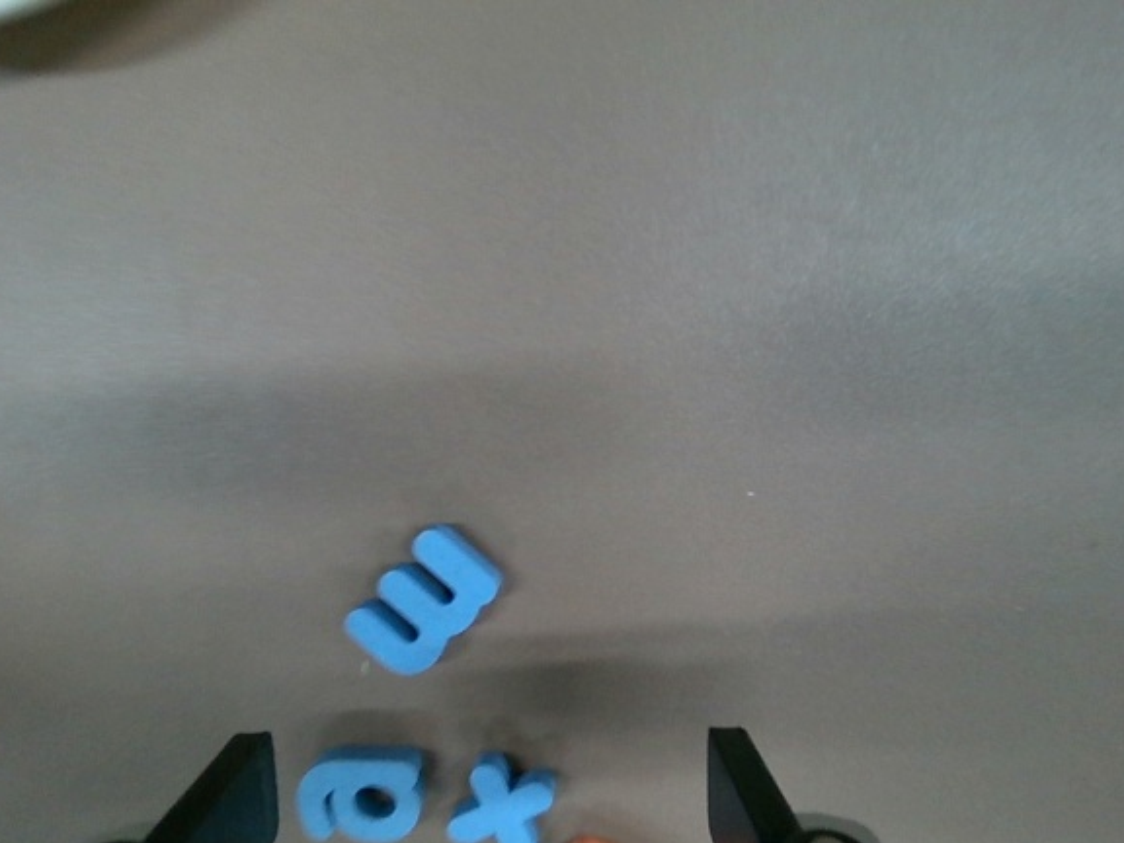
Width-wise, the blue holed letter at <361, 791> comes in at 3.4 cm.
